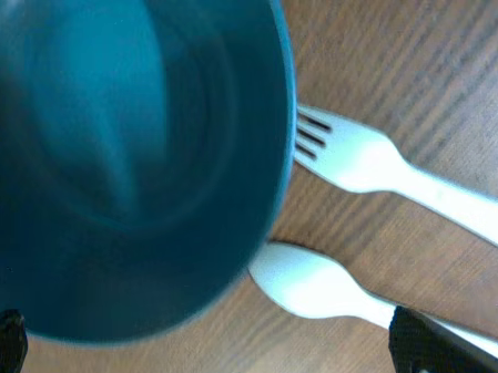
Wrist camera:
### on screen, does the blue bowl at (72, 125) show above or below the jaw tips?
Above.

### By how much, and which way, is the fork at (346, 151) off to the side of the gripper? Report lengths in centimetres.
Right by 5.9 cm.

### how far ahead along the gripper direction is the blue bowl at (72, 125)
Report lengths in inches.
~4.1 in.

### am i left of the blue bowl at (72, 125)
Nope.

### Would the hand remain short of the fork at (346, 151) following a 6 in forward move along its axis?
Nope.

